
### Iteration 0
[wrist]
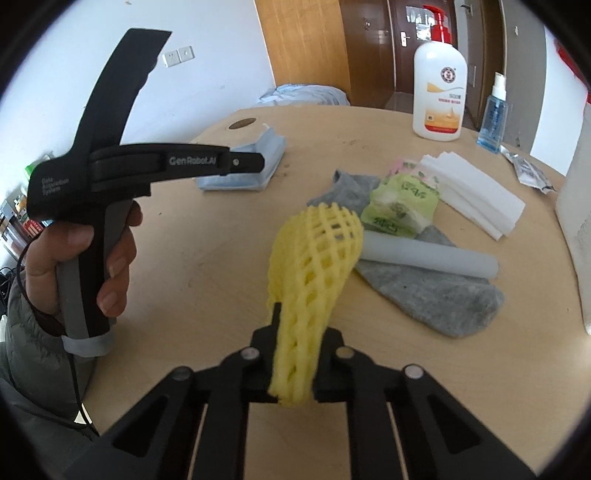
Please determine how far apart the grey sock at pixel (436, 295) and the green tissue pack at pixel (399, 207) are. 0.063 meters
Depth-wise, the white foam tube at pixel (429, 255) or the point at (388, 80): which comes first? the white foam tube at pixel (429, 255)
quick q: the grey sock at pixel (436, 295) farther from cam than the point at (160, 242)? no
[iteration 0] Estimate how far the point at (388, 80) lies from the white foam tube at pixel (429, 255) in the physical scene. 3.301 meters

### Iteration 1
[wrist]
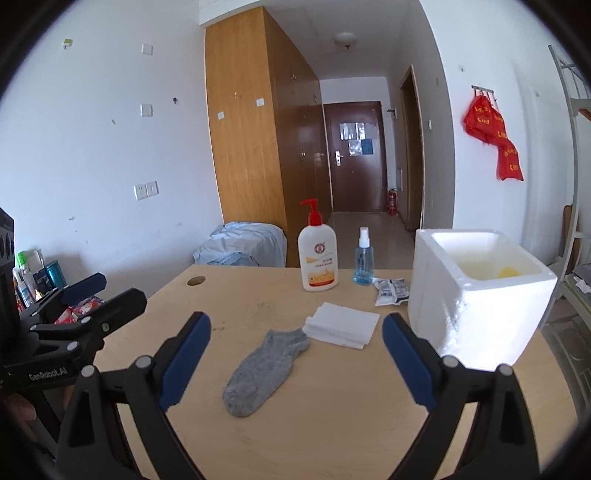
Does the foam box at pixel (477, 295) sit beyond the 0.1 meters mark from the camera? yes
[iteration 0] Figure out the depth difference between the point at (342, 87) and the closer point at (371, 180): 1.014 meters

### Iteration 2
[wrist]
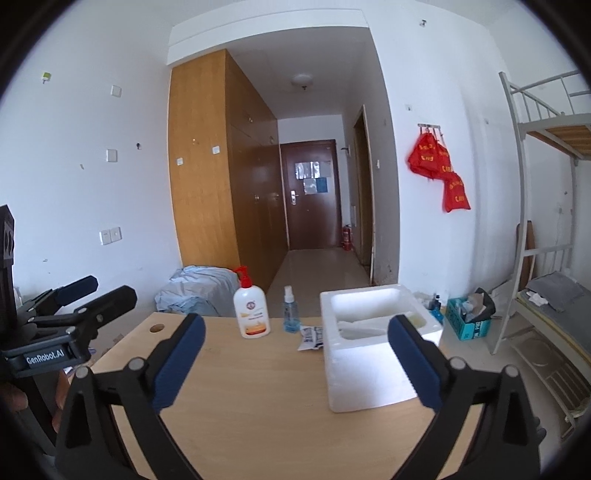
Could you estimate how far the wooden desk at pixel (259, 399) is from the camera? 0.363 meters
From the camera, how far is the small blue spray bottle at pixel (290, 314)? 0.572 meters
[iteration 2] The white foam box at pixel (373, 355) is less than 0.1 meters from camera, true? no
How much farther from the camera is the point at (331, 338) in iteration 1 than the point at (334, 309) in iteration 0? 0.214 meters
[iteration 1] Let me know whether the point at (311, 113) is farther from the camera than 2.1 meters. yes
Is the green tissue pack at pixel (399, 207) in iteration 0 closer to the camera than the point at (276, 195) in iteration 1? yes
